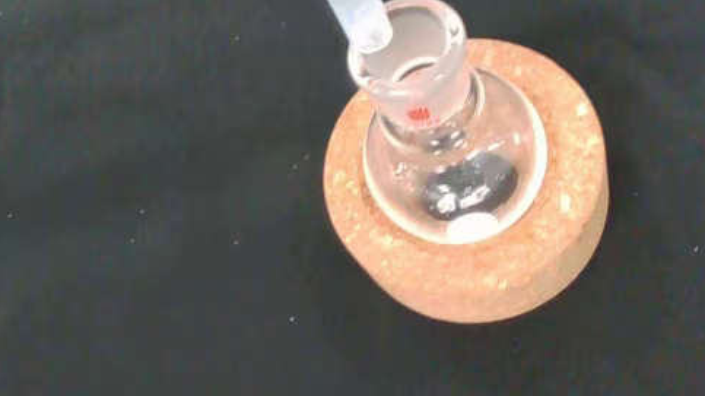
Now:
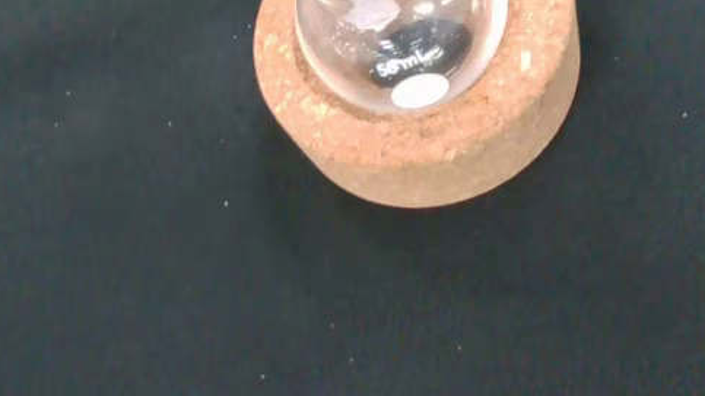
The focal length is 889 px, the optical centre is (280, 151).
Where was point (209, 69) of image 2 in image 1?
[273, 193]
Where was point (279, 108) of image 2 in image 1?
[349, 239]
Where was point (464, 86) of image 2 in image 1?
[510, 223]
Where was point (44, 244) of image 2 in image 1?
[125, 351]
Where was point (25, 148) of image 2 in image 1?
[105, 262]
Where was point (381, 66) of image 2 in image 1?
[441, 203]
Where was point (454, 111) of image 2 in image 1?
[504, 246]
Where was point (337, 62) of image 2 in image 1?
[400, 198]
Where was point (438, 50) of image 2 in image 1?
[488, 193]
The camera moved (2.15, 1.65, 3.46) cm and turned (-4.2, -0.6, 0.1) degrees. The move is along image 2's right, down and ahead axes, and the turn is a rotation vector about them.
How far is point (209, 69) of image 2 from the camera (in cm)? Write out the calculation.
In image 1: (273, 193)
Lens distortion: small
Corrected for the turn = (273, 193) rotated by (4.2, 0.6, -0.1) degrees = (282, 128)
Parallax in x = 282 - 209 = 73 px
Pixels from centre = 282 - 280 = 2 px
Depth = (focal length * move right - pixels from centre * move ahead) / parallax = (889 * 2.15 - 2 * 3.46) / 73 = (1911.35 - 6.92) / 73 = 1904.43 / 73 = 26.1 cm
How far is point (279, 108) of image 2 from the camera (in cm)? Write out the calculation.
In image 1: (349, 239)
Lens distortion: small
Corrected for the turn = (349, 239) rotated by (4.2, 0.6, -0.1) degrees = (358, 173)
Parallax in x = 358 - 279 = 79 px
Pixels from centre = 358 - 280 = 78 px
Depth = (focal length * move right - pixels from centre * move ahead) / parallax = (889 * 2.15 - 78 * 3.46) / 79 = (1911.35 - 269.88) / 79 = 1641.47 / 79 = 20.8 cm
